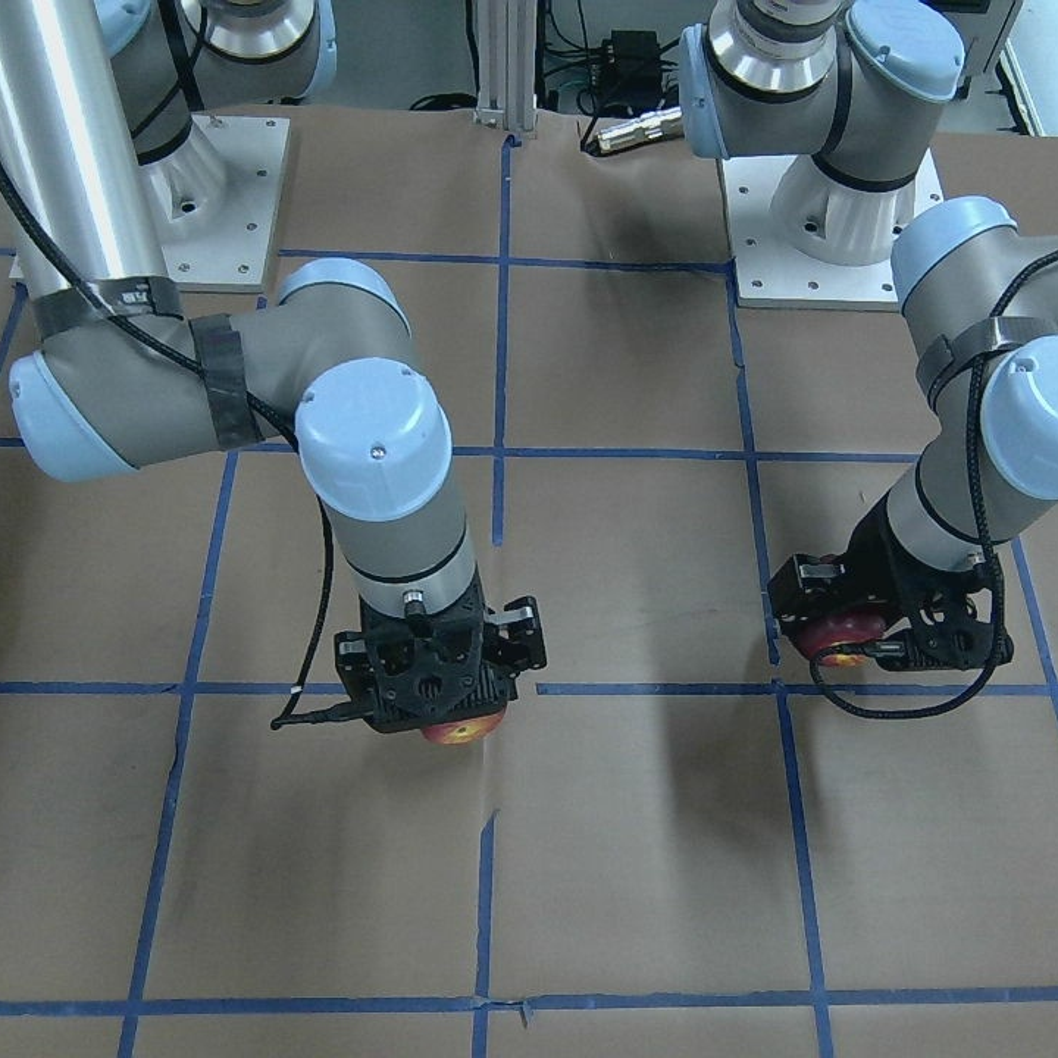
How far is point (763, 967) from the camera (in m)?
0.754
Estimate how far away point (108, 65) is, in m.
0.904
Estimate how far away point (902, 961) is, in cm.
76.3
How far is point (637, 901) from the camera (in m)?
0.772
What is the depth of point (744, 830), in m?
0.803
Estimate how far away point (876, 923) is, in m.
0.774
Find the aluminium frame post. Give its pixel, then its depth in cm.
(507, 30), 109.0 cm
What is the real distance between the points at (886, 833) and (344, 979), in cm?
42.6
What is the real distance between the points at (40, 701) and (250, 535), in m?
0.214
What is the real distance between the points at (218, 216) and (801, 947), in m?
0.904
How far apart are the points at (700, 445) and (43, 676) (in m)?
0.609
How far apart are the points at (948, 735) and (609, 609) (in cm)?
30.3
